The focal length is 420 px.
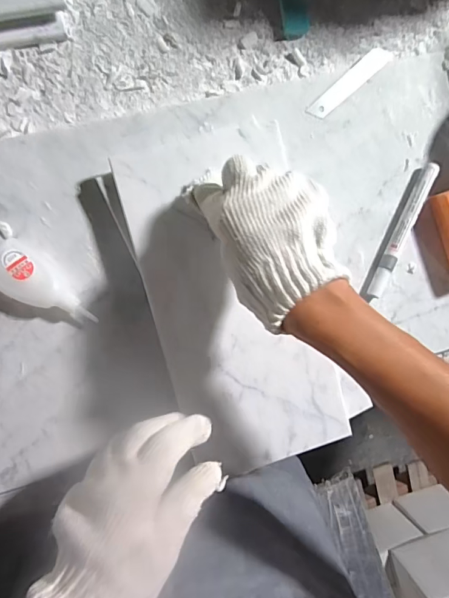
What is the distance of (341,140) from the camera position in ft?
1.367

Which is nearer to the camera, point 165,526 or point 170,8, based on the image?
point 165,526

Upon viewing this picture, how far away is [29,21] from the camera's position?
1.191ft

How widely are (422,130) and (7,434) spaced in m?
0.503

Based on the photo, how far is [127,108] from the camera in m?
0.389

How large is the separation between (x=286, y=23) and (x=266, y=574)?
19.15 inches

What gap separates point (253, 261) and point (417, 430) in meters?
0.148

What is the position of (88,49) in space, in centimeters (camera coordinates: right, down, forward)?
(-12.4, -22.8, 38.1)

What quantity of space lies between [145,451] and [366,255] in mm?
287

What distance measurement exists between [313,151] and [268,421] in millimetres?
264

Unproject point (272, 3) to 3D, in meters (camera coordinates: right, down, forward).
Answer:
(0.046, -0.285, 0.402)

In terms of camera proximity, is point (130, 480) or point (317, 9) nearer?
point (130, 480)

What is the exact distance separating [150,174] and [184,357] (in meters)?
0.162

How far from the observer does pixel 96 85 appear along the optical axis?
1.258ft

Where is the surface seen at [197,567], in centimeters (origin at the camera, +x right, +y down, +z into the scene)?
(-2.1, 20.7, 32.1)

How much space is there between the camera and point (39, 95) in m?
0.377

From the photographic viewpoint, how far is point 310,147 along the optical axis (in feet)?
1.338

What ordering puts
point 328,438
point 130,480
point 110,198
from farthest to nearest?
1. point 328,438
2. point 110,198
3. point 130,480

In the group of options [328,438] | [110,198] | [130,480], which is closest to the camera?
[130,480]

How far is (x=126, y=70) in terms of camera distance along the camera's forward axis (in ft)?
1.269

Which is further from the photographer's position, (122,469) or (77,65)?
(77,65)

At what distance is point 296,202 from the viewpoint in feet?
0.944

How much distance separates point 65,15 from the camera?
374 mm
